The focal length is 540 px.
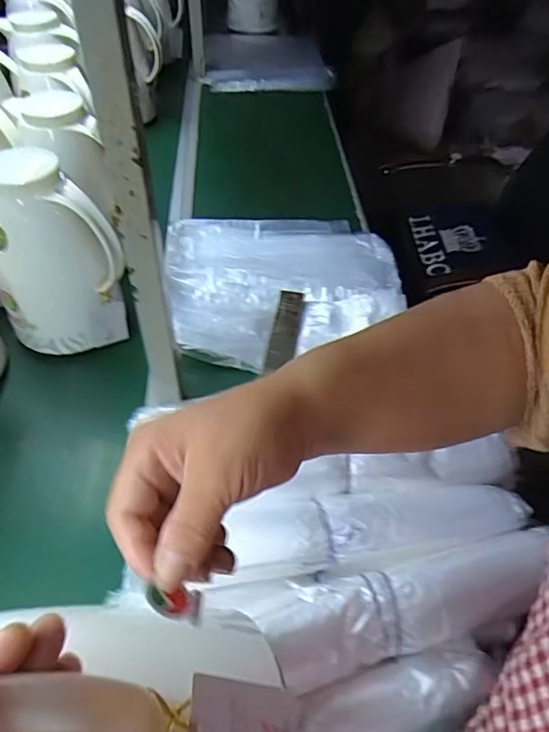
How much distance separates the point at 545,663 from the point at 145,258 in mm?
444

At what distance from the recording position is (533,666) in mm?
270

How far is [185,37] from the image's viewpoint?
5.092 ft

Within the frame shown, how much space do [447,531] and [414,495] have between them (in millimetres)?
49

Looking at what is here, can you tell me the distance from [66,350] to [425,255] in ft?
3.02

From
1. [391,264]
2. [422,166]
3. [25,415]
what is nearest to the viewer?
[25,415]

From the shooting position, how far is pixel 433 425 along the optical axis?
0.32 metres

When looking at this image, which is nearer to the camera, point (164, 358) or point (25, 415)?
point (164, 358)

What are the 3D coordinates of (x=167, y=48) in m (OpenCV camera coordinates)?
(-0.305, -0.907, 1.570)

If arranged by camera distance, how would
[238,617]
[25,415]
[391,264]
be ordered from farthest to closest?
[391,264] > [25,415] > [238,617]

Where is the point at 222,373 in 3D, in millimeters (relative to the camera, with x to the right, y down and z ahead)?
(-75, 11, 772)

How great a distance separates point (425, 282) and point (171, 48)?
39.58 inches

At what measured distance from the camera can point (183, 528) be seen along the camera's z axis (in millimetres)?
233

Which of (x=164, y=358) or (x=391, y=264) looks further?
(x=391, y=264)

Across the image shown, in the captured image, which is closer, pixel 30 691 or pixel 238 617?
pixel 30 691

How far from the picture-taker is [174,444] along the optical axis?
250 mm

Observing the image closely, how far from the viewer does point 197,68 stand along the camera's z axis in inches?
63.16

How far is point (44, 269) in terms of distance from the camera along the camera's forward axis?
2.303 feet

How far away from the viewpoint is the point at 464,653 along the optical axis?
48.0 centimetres

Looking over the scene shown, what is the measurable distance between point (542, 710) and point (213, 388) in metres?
0.56

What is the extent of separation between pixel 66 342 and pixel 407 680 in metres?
0.60

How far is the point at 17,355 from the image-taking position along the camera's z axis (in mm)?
779

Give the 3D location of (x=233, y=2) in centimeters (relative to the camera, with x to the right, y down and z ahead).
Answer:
(-13.7, -120.3, 182.2)
